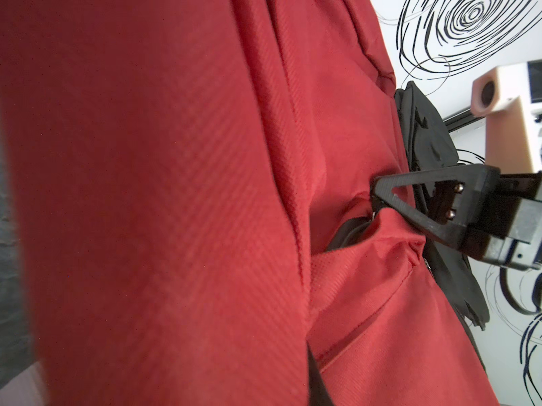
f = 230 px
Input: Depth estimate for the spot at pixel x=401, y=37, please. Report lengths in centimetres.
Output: around 49.3 centimetres
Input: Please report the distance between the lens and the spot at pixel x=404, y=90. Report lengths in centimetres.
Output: around 41.6 centimetres
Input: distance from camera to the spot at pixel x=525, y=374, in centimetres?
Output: around 49.1 centimetres
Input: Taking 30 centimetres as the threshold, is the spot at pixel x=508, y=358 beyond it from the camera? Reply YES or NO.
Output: YES
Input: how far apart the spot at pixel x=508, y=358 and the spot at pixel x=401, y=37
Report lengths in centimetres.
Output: around 74.0 centimetres
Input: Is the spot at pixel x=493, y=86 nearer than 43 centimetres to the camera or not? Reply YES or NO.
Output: YES
